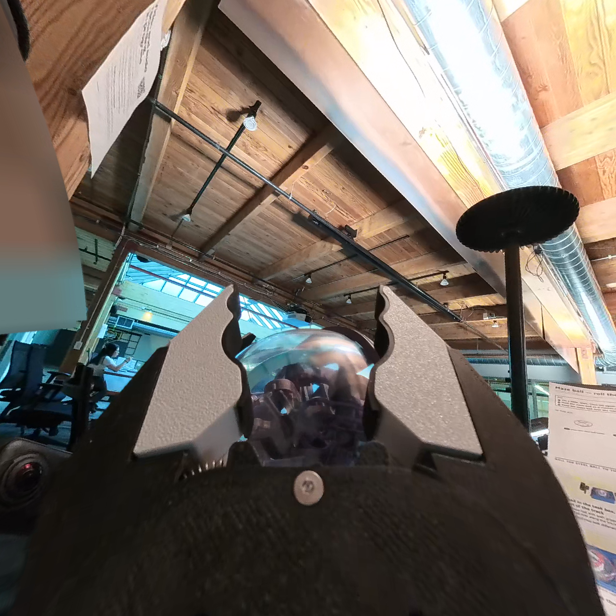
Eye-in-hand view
**From the camera, how far is the surface at 551,245?
A: 516 cm B: 781 cm C: 226 cm D: 342 cm**
C

**In this picture, how far from the camera is the surface at 403,162?
A: 201 cm B: 135 cm**
A

**I'm trying to figure out if the surface at 278,340 or the surface at 168,67 is closer to the camera. Which?
A: the surface at 278,340 B: the surface at 168,67**
A

**distance the surface at 168,67 and the surface at 278,340
A: 147 cm B: 276 cm**
B

